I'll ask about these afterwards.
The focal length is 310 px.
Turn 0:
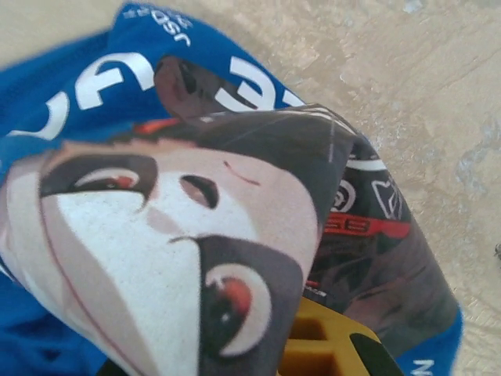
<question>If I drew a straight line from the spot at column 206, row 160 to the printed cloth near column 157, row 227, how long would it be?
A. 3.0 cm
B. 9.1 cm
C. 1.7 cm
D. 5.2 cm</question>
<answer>C. 1.7 cm</answer>
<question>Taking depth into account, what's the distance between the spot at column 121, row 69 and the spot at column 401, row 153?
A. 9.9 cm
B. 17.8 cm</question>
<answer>B. 17.8 cm</answer>
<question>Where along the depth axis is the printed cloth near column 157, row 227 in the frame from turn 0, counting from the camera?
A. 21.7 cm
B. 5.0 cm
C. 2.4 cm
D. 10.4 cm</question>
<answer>B. 5.0 cm</answer>
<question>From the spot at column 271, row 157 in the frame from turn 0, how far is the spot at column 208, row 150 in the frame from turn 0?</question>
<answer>1.3 cm</answer>
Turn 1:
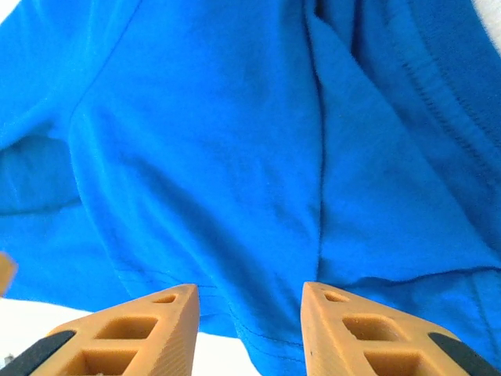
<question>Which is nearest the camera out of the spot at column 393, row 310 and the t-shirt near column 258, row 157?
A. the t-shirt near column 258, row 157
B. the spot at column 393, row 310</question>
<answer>B. the spot at column 393, row 310</answer>
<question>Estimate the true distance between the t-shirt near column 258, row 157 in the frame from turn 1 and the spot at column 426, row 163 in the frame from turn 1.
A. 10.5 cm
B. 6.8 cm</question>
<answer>B. 6.8 cm</answer>
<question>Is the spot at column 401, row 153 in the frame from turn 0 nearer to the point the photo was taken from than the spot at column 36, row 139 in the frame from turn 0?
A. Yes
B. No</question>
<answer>B. No</answer>
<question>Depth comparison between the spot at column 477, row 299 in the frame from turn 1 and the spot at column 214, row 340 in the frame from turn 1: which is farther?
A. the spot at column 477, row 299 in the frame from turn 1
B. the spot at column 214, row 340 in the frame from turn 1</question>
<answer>B. the spot at column 214, row 340 in the frame from turn 1</answer>
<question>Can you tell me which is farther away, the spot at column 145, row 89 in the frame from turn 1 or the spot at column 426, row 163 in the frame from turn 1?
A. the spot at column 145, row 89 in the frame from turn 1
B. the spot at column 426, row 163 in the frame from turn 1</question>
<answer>A. the spot at column 145, row 89 in the frame from turn 1</answer>
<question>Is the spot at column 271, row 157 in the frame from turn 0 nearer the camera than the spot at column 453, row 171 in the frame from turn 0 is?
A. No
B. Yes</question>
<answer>B. Yes</answer>
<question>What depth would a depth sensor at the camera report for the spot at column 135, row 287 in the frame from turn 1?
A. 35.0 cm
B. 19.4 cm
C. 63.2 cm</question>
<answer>B. 19.4 cm</answer>
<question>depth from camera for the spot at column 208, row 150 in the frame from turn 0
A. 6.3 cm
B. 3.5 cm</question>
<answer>A. 6.3 cm</answer>
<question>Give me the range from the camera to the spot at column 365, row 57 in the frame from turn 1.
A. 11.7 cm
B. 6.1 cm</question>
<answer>A. 11.7 cm</answer>
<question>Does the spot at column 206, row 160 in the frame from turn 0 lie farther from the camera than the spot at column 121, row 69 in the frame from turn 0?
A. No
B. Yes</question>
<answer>A. No</answer>
